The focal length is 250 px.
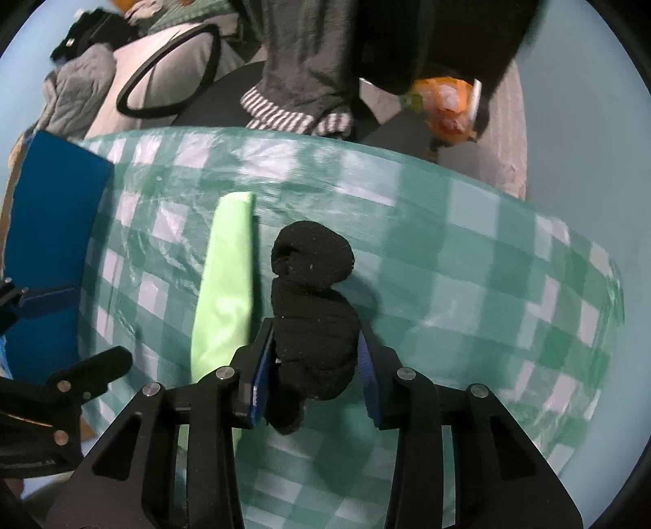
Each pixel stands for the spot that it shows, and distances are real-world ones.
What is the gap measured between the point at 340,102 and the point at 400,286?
0.35 metres

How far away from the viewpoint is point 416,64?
0.19 metres

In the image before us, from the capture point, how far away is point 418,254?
0.14 metres

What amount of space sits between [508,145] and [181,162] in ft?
2.40

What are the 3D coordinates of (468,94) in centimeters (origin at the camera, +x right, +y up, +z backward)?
(39.7, 43.9, -44.7)

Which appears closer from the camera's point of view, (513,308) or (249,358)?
(249,358)

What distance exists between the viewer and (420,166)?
140mm

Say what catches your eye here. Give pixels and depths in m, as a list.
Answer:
- green-and-white checked worktop (467, 309): 0.128 m
- long folded lime-green cloth (226, 285): 0.143 m

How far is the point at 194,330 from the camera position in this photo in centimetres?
15.0

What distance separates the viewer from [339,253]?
101 mm

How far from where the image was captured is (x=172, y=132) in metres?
0.18

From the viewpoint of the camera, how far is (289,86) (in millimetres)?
389

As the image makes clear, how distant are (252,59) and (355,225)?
1.48m

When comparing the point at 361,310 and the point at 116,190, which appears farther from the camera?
the point at 116,190

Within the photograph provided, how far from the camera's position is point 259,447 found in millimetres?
143

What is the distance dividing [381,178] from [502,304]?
0.365 feet

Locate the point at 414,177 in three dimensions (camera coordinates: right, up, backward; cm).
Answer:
(6.1, 5.3, -14.0)

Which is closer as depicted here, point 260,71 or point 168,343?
point 168,343
